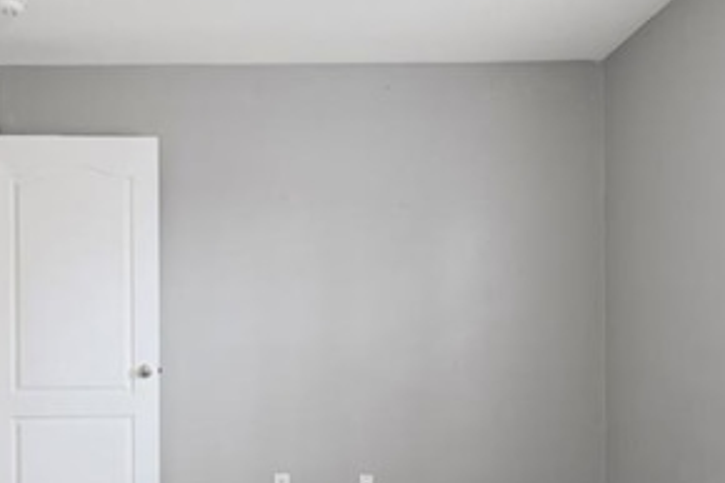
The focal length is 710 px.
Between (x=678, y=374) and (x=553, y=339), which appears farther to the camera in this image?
(x=553, y=339)

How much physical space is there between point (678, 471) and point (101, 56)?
3.18 meters

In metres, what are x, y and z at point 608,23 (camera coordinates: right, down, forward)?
(1.05, -0.92, 3.38)

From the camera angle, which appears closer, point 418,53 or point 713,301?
point 713,301

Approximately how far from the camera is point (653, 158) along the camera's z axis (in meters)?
3.27

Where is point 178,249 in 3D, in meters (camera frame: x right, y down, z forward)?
(-0.93, 0.05, 3.52)

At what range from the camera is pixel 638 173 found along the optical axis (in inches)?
133

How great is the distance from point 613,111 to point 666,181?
2.18 feet

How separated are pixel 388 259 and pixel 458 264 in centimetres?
35

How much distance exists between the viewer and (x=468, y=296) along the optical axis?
364cm

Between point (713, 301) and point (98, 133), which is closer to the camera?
point (713, 301)

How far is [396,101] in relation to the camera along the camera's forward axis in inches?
147

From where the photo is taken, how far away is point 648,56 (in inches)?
132

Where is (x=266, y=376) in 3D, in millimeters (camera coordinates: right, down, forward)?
(-491, 684, 3493)

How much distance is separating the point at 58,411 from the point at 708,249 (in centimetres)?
285

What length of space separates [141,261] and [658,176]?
7.64 feet

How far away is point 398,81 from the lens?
3.73 metres

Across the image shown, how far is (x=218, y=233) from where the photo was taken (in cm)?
356

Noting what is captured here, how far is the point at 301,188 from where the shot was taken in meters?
3.63

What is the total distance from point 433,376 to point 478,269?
584 mm

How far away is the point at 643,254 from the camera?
3.31m
